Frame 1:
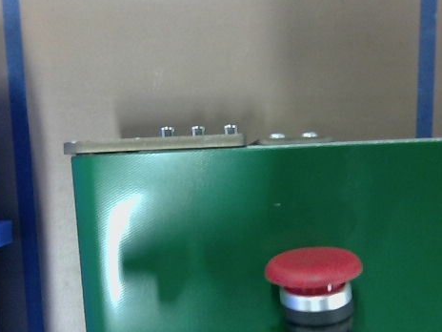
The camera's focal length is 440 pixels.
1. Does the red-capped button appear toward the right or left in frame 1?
right
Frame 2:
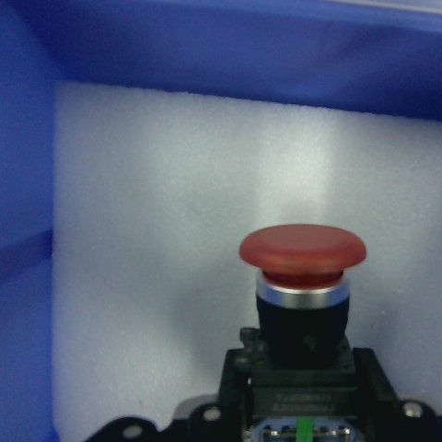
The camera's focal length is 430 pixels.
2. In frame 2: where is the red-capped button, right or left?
right
